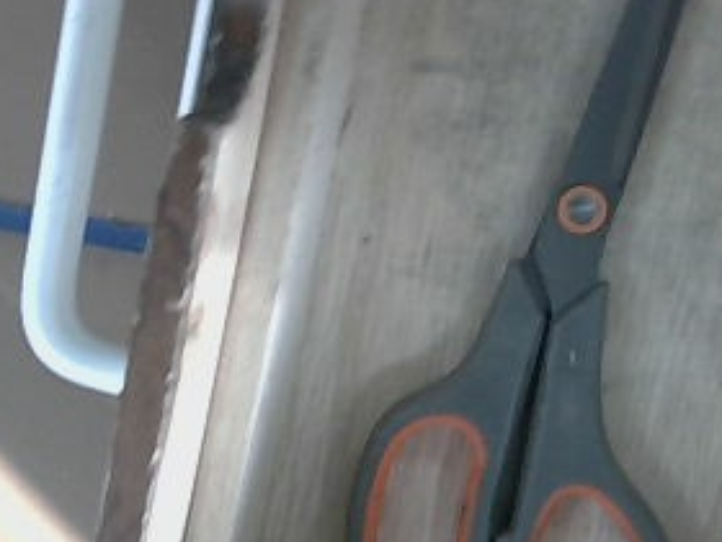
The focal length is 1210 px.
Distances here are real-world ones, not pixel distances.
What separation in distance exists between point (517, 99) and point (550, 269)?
0.039m

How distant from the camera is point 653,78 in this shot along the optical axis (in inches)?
10.19

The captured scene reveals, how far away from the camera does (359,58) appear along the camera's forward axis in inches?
10.78

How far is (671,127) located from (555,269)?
0.130ft

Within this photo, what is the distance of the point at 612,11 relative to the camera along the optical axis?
264 millimetres

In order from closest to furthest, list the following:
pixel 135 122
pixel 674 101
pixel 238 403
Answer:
pixel 238 403 < pixel 674 101 < pixel 135 122

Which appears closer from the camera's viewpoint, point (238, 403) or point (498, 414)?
point (238, 403)

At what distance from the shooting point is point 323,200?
0.275 metres

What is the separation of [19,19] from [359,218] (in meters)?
0.167

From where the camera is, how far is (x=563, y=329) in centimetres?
26.3

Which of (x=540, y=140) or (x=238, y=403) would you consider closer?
(x=238, y=403)

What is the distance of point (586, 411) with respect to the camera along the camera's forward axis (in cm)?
26.5

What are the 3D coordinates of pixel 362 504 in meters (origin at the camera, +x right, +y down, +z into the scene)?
(0.000, 0.053, 0.275)

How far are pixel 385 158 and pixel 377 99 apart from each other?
0.044 ft

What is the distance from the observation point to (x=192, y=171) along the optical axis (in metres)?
0.213

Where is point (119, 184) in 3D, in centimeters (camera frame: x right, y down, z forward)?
(-7.8, -2.8, 39.0)

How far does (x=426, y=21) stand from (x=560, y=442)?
0.321ft

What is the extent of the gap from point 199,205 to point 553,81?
9.4 centimetres

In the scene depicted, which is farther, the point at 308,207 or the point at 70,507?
the point at 70,507

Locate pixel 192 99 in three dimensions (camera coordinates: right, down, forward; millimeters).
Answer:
(-32, -32, 228)

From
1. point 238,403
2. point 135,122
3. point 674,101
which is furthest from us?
point 135,122

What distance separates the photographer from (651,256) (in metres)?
0.268

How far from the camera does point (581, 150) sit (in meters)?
0.262
